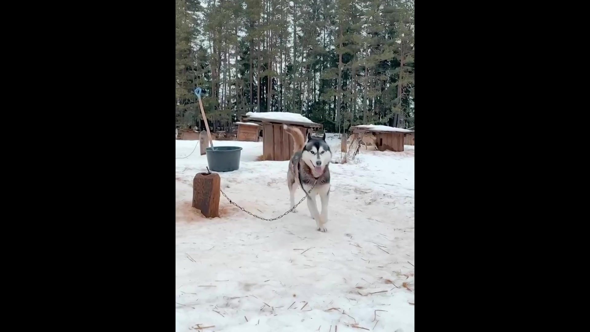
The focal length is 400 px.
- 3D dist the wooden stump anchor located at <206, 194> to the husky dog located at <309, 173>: 100 centimetres
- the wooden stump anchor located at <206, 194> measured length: 42 centimetres
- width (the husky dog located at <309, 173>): 35 centimetres
